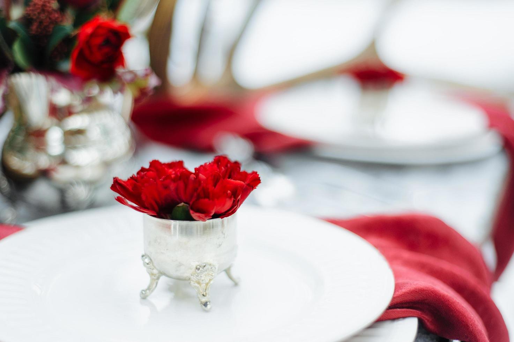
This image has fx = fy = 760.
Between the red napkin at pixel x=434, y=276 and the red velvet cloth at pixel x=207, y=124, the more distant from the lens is the red velvet cloth.
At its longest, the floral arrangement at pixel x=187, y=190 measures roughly 8.2 cm.
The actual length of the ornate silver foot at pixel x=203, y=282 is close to 2.5 cm.
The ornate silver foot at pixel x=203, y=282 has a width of 1.3 cm.
